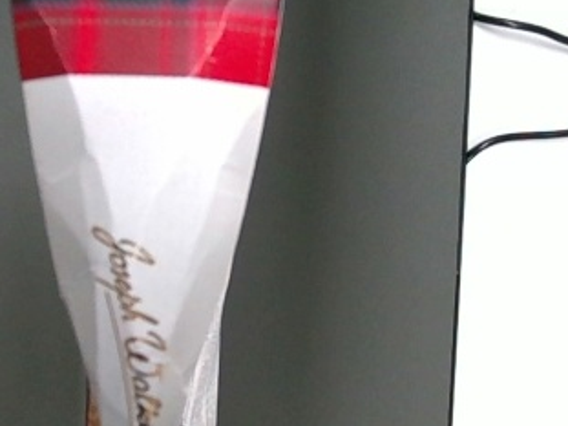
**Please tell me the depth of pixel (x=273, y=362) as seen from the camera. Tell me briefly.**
Depth: 52.3 cm.

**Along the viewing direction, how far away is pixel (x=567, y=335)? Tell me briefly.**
Roughly 58.7 cm.

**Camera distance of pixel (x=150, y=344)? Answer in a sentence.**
It's about 11.5 cm away.

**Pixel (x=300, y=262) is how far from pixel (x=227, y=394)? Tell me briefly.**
approx 11.1 cm

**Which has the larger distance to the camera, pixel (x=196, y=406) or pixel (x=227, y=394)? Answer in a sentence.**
That's pixel (x=227, y=394).

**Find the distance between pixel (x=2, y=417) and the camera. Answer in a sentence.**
It's 47.6 cm away.

